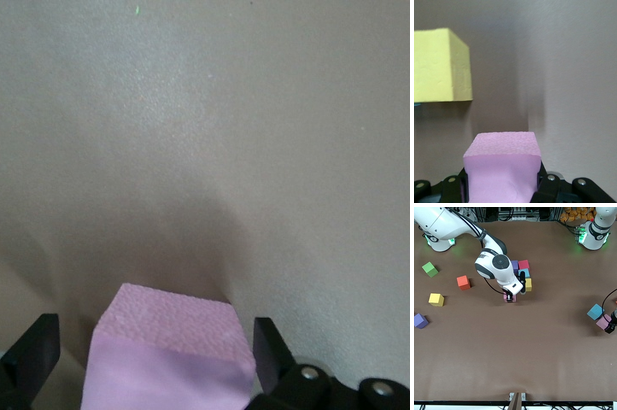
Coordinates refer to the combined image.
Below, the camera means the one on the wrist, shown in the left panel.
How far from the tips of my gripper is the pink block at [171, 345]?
Approximately 0.048 m.
